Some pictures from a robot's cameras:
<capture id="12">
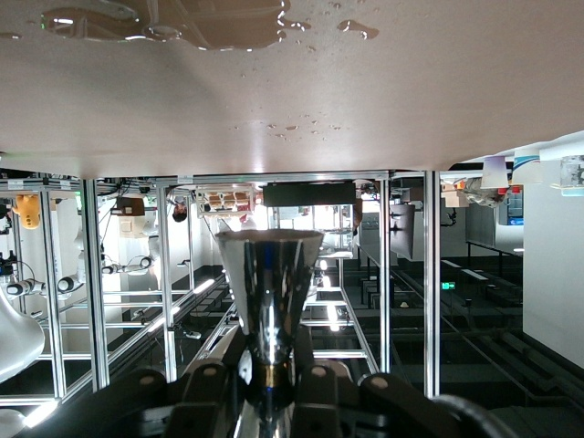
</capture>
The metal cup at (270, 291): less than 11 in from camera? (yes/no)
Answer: yes
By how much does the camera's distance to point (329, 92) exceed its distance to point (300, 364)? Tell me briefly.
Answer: Around 7.8 in, I think.
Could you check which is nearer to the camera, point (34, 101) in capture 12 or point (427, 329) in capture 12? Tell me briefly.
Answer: Point (34, 101) in capture 12 is nearer.
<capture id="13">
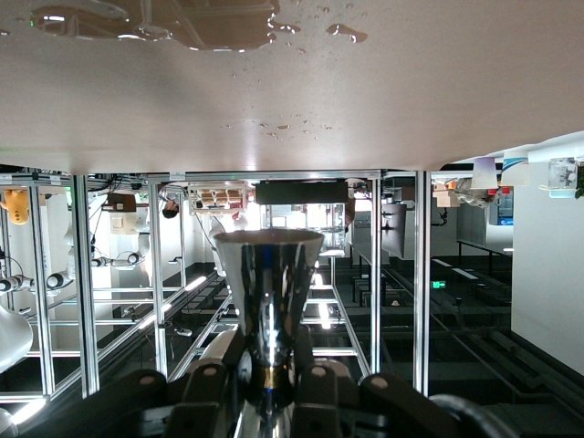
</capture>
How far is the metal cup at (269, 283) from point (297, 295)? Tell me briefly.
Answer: Somewhere around 0.5 in.
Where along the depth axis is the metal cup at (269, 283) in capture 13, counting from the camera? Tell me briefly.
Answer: About 4.8 in from the camera.
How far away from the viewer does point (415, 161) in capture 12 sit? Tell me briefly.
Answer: I'd estimate 37.6 in.
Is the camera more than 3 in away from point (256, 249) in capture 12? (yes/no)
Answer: yes
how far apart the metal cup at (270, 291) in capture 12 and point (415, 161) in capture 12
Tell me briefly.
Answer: Estimated: 36.1 in.
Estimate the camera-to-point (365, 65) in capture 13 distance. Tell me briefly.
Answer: Point (365, 65) in capture 13 sits about 10.3 in away.
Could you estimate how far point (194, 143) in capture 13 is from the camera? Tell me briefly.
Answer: I'd say 24.0 in.
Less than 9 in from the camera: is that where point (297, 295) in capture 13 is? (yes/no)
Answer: yes
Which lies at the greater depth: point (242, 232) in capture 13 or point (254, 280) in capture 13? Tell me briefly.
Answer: Point (242, 232) in capture 13 is the farther one.
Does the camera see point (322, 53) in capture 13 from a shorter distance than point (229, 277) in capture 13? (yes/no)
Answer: no
